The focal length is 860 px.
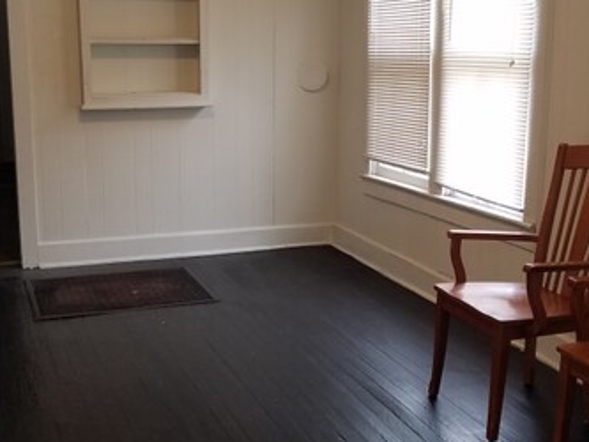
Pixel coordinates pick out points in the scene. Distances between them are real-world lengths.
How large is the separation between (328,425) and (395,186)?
2.18m

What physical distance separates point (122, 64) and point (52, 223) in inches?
41.9

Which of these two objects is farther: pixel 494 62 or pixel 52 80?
pixel 52 80

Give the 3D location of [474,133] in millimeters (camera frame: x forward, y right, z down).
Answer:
(4219, 885, -429)

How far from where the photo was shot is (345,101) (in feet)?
18.5

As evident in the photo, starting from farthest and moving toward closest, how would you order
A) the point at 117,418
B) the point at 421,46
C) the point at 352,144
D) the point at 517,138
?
the point at 352,144 → the point at 421,46 → the point at 517,138 → the point at 117,418

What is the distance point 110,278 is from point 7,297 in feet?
2.03

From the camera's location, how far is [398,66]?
16.1 feet

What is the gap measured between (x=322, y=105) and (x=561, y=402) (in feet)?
11.1

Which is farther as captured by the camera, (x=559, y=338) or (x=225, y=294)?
(x=225, y=294)

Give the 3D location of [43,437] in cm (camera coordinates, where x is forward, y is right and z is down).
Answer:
(300, -87, 75)

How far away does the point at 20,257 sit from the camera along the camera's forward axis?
213 inches

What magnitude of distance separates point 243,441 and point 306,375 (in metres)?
0.65

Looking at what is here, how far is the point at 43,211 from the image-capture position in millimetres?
5230

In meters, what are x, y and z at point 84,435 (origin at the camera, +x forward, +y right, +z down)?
(3.02, -0.74, 0.75)

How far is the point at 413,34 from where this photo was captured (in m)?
4.71

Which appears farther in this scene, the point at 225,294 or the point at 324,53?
the point at 324,53

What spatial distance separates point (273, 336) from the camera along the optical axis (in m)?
4.06

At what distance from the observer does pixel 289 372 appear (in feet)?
11.9

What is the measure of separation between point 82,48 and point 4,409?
8.23 feet

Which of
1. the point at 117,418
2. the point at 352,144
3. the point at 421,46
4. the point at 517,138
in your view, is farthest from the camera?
the point at 352,144

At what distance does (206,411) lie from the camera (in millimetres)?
3234

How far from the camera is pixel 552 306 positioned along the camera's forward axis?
3.04 metres
